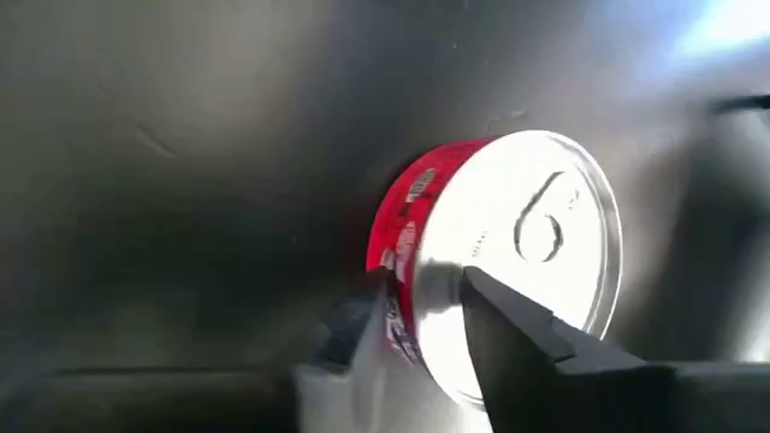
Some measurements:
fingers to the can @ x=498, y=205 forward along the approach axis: 9 millimeters
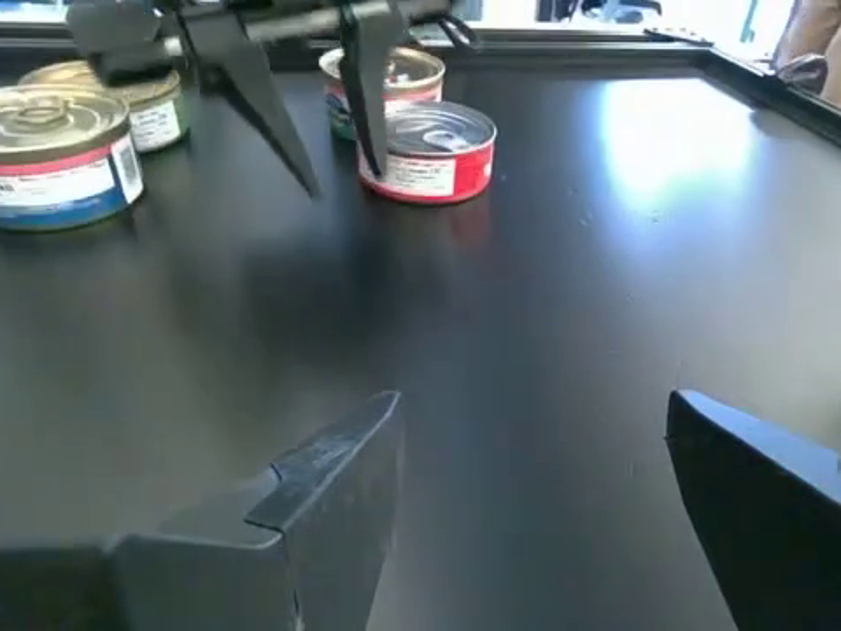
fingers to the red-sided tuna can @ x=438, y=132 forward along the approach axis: 264 millimeters
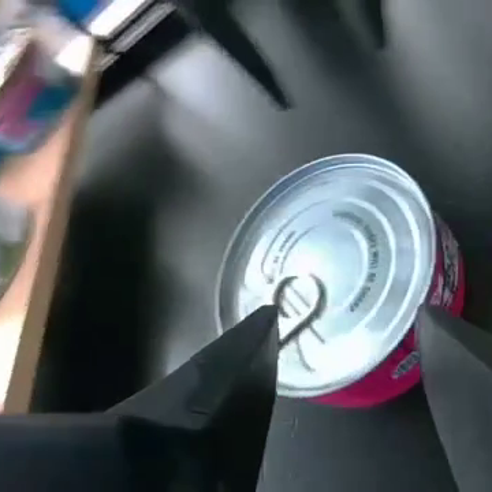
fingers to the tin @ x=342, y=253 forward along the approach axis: 33 millimeters
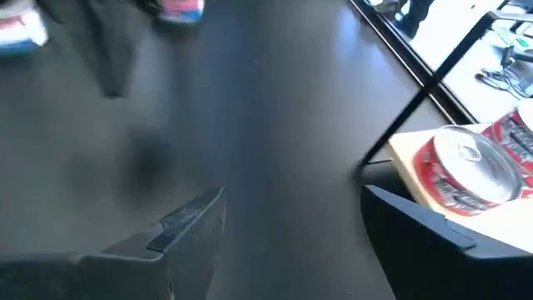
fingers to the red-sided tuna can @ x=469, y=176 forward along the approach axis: 118 millimeters
